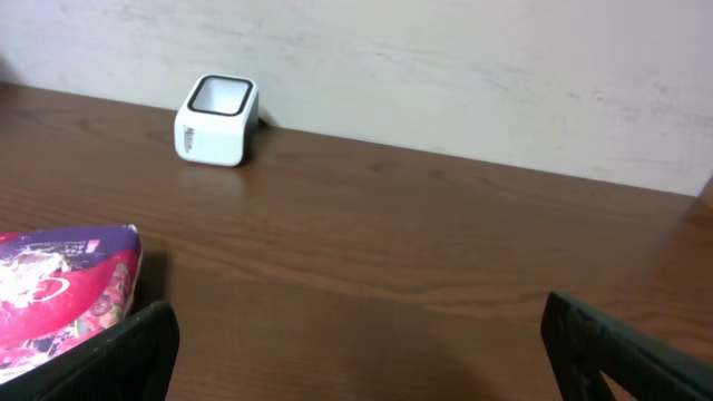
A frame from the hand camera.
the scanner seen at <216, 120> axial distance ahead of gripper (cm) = 38
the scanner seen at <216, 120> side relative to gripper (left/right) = left
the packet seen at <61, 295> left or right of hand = left
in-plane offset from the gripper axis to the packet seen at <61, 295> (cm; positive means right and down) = -17, 7
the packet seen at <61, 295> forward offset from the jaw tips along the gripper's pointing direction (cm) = 9
